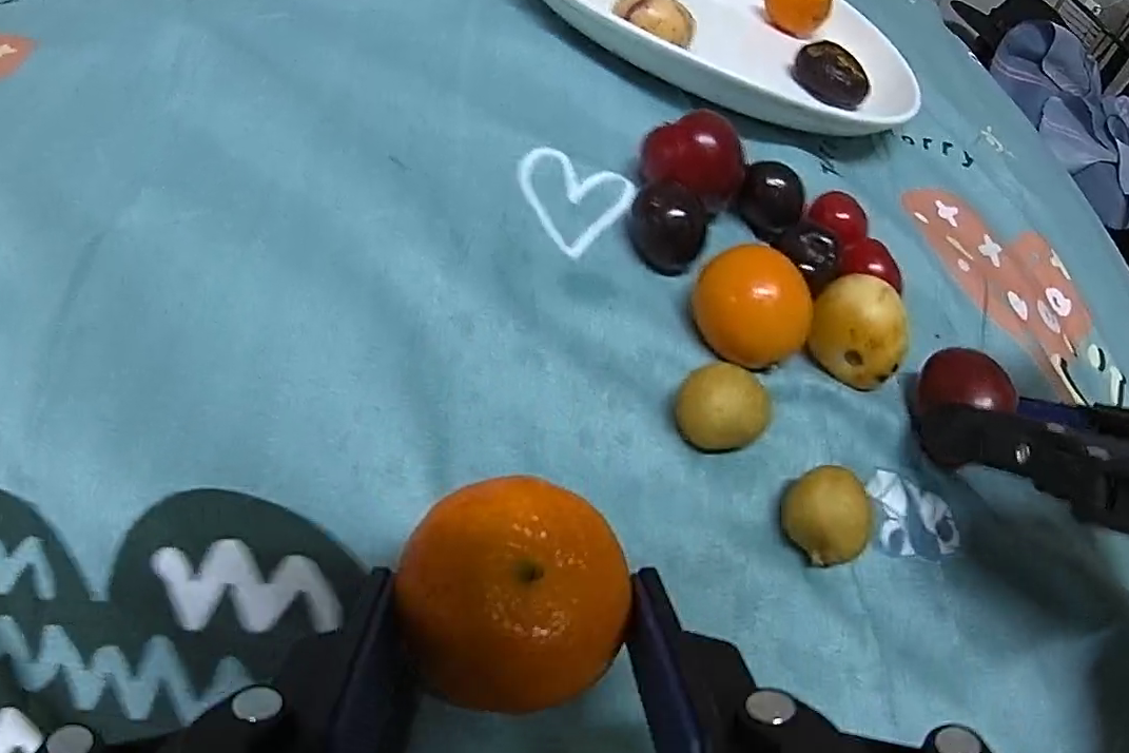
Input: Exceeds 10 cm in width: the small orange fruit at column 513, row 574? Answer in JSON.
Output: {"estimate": false}
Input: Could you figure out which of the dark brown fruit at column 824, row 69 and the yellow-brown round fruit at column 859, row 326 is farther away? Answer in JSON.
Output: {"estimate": "dark brown fruit"}
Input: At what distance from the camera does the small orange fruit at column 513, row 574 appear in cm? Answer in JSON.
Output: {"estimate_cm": 10.5}
